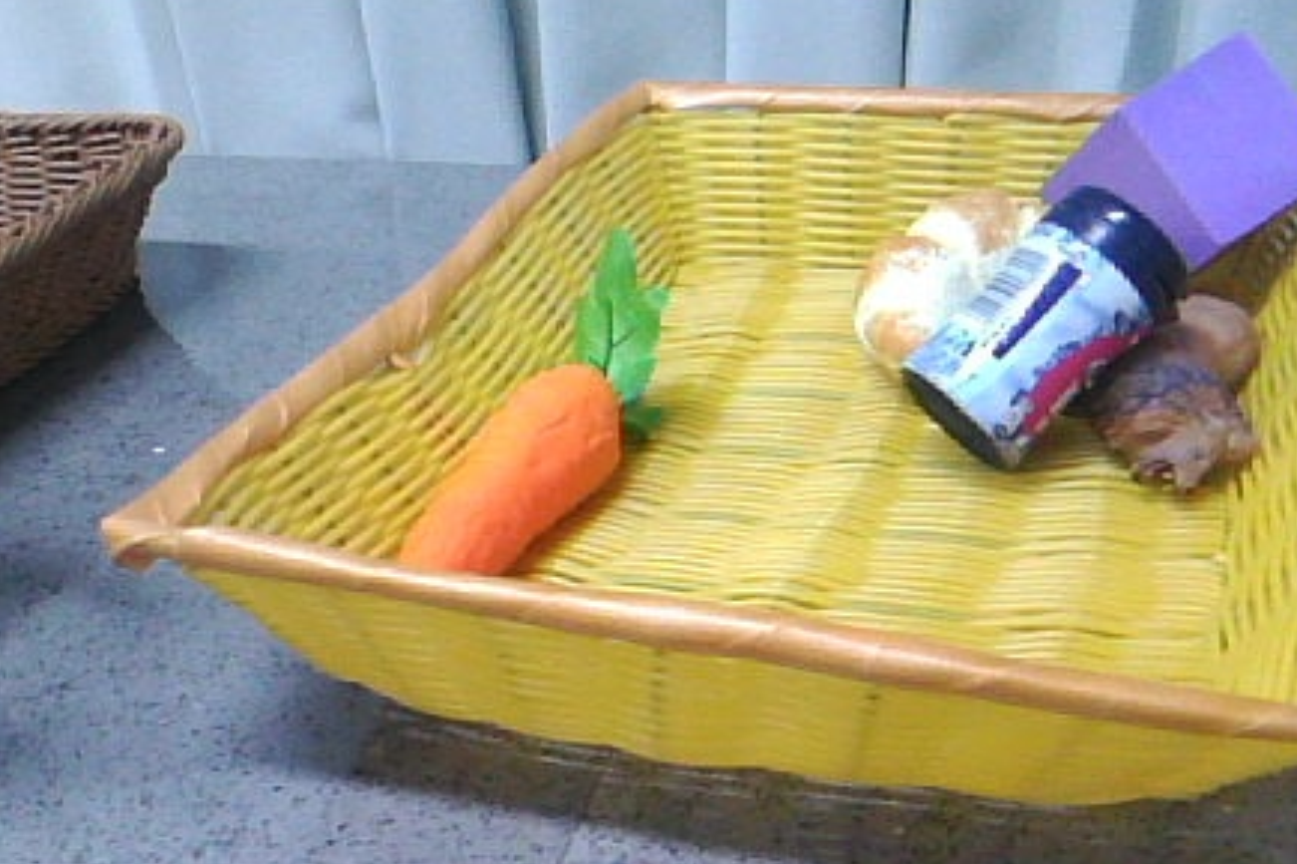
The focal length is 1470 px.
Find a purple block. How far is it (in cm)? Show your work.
Position in the image: (1217, 147)
Opposite edges: (1136, 95), (1236, 237)
Size in the image = √((1236 − 1136)² + (237 − 95)²) = 174 px
Actual size ≈ 5.8 cm
Depth = focal length × actual size ÷ size in the image = 1470 × 5.8 ÷ 174 = 49.0 cm
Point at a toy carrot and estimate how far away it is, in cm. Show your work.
Position in the image: (548, 446)
Opposite edges: (512, 394), (618, 468)
Size in the image = √((618 − 512)² + (468 − 394)²) = 129 px
Actual size ≈ 4.1 cm
Depth = focal length × actual size ÷ size in the image = 1470 × 4.1 ÷ 129 = 46.7 cm
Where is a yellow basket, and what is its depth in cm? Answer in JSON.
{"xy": [808, 590], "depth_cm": 42.6}
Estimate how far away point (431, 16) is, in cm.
76.2
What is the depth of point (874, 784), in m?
0.365
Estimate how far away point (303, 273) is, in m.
0.685
